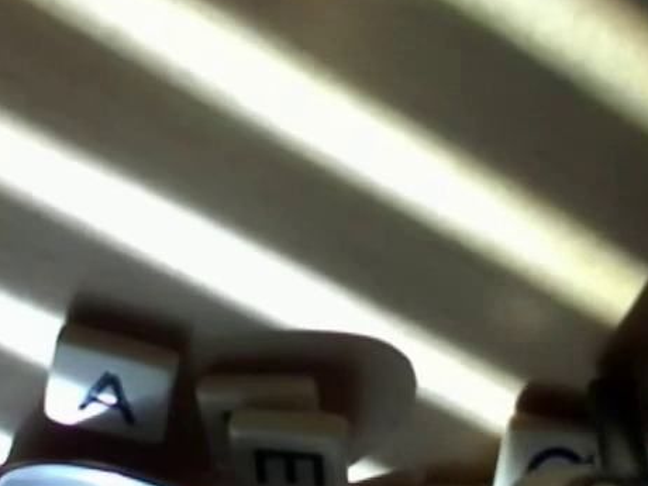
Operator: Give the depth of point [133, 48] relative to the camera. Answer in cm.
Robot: 14.7
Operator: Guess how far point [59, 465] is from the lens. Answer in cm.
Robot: 17.8
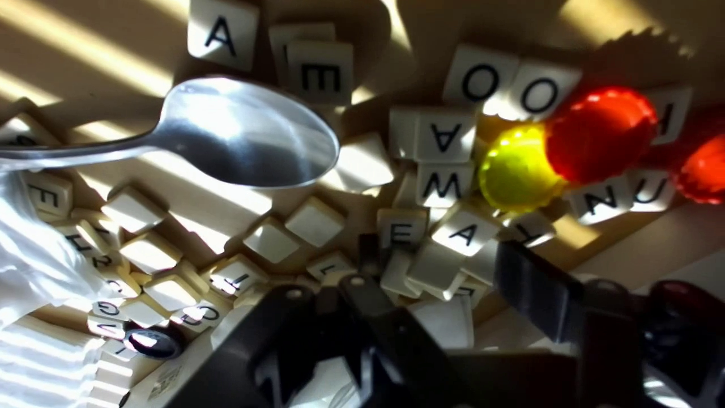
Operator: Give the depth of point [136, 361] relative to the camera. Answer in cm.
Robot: 25.1
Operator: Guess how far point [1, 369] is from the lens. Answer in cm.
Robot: 25.2
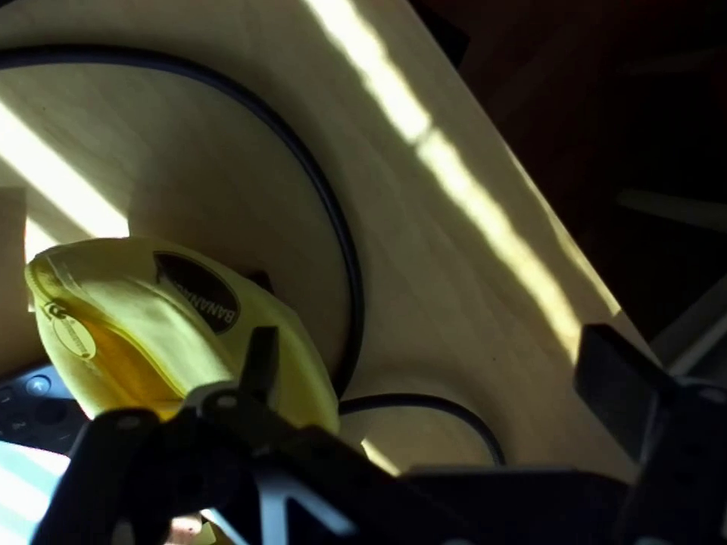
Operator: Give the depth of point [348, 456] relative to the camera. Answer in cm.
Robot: 9.0
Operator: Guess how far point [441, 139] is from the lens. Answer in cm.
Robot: 30.0
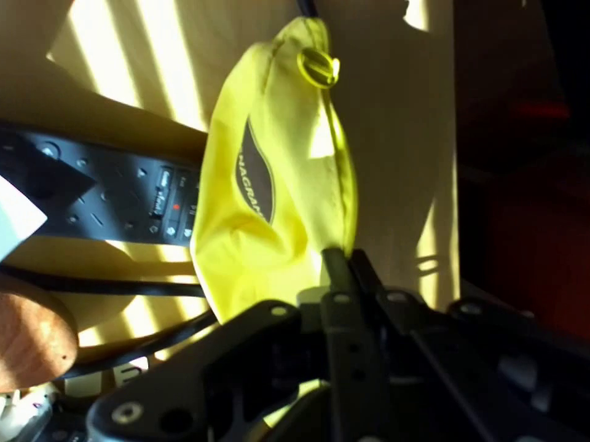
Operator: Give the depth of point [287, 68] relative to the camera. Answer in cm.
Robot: 16.3
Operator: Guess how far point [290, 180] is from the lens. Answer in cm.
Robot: 16.7
